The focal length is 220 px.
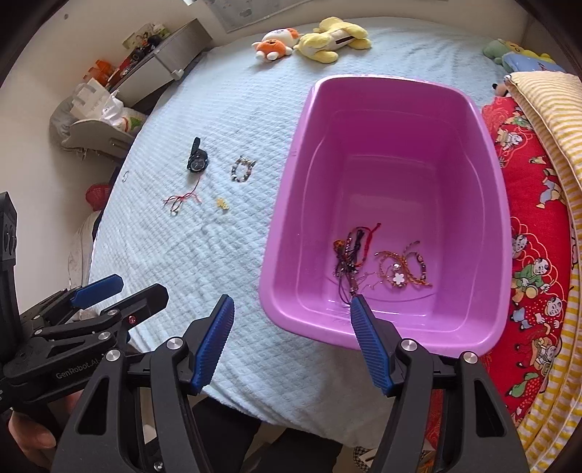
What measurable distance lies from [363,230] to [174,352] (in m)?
0.359

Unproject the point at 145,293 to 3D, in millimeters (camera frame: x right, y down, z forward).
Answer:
(-95, 29, 120)

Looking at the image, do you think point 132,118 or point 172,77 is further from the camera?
point 132,118

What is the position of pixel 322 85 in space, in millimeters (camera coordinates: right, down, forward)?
(45, -242, 267)

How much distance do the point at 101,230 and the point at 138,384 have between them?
3.301 ft

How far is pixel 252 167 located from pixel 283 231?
33.1 cm

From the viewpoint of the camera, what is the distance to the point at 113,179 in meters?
1.311

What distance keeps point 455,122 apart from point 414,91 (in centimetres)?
8.2

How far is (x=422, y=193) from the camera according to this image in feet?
1.180

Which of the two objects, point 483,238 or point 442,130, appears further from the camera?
point 442,130

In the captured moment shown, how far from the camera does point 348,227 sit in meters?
0.388

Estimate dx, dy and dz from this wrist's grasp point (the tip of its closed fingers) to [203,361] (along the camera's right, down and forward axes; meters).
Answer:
(-0.035, 0.007, -0.056)

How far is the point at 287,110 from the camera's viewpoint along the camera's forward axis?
1.674ft

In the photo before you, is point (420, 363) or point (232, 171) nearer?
point (420, 363)

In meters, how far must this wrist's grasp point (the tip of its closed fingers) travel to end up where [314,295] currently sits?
0.213

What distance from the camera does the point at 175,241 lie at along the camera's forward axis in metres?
0.515

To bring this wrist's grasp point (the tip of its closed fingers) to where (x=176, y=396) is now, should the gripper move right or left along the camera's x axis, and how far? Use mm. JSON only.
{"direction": "left", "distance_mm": 37}

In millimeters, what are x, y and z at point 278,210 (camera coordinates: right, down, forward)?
(-14, -39, 228)

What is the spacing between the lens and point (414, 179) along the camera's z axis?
14.57 inches

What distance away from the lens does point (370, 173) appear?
0.400 meters

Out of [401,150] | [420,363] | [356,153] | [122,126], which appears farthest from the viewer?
[122,126]

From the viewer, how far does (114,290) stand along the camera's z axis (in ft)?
0.535

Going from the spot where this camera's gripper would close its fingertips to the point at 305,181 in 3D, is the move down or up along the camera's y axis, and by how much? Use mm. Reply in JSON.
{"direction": "up", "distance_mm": 119}

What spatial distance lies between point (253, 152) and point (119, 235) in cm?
57.6

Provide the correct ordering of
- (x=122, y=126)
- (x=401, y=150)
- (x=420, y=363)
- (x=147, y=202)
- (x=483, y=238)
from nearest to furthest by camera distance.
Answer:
(x=420, y=363)
(x=483, y=238)
(x=401, y=150)
(x=147, y=202)
(x=122, y=126)

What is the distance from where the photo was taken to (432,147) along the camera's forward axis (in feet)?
1.056

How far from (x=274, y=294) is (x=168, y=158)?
68.2 cm
